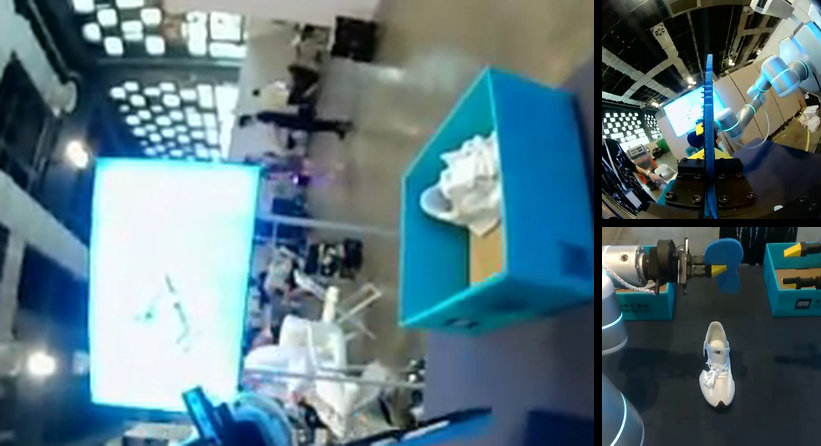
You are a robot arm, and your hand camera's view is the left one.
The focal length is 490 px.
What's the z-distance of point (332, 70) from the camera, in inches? 279.7in from the camera.
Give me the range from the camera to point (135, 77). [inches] Depth: 296.1in.
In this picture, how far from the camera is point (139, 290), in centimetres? I'd say 184.7cm.
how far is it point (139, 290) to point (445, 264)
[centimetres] The distance is about 132.7cm.
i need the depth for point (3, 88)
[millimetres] Roughly 5542mm from the viewpoint.
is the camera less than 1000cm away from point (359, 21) yes
